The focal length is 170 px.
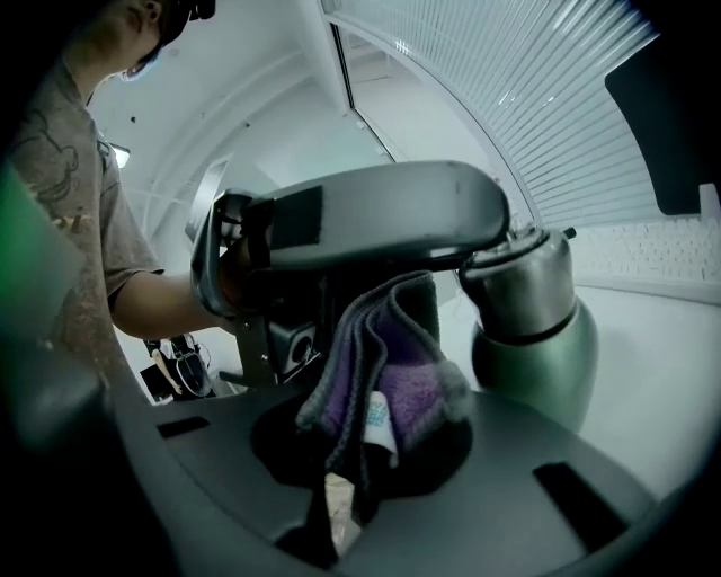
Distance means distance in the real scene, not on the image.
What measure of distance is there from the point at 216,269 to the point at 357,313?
3.19 inches

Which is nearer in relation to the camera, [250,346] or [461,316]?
[250,346]

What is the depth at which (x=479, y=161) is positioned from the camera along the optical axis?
1.43 metres

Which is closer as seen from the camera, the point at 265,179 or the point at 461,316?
the point at 265,179

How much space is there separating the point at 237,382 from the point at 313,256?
13.1 centimetres

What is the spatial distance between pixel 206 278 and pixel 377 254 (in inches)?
3.51

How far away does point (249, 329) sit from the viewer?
0.10m

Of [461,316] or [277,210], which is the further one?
[461,316]

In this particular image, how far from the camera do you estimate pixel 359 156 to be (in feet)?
4.41

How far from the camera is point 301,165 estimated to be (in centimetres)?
147.9

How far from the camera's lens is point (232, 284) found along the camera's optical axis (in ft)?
0.29

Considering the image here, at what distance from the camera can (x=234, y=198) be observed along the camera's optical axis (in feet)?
0.24

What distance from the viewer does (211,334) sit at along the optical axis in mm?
1920

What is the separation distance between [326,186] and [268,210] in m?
0.04

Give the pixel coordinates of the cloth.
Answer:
(388,362)

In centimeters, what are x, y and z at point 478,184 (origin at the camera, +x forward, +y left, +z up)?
(4.4, -3.7, 3.3)

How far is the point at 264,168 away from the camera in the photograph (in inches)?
61.59

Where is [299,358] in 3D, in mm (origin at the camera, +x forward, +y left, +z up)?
(111, 46, -52)
